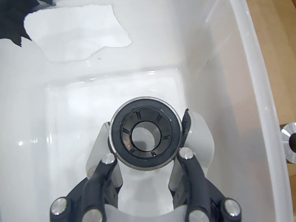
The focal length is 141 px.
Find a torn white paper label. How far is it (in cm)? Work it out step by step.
Location: (80, 33)
Opposite edges: (33, 40), (121, 25)
Size in pixels = √((121 − 33)² + (40 − 25)²) = 89 px
Physical size ≈ 7.0 cm
Depth = focal length × physical size ÷ size in pixels = 141 × 7.0 ÷ 89 = 11.1 cm
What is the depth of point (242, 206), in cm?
9.9
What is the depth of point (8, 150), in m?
0.126
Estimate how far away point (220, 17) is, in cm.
9.1
